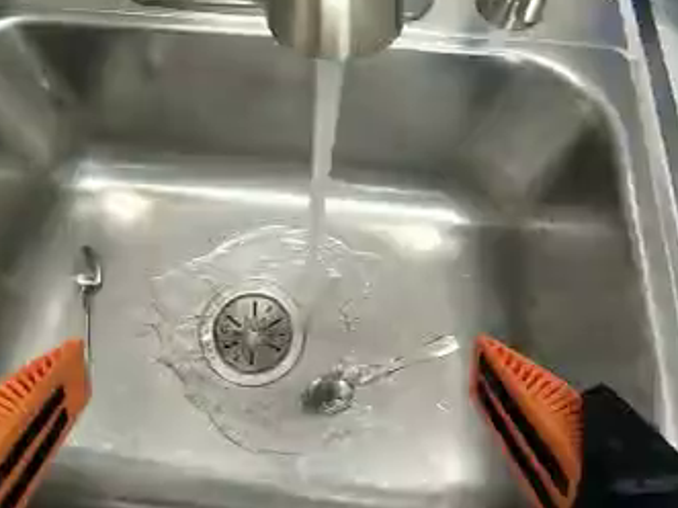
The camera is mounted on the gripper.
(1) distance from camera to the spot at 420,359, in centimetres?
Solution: 51.7 centimetres
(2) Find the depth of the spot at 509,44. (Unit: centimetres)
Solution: 40.6 centimetres
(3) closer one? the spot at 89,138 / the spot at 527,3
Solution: the spot at 527,3
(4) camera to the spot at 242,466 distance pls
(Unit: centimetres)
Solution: 47.9 centimetres
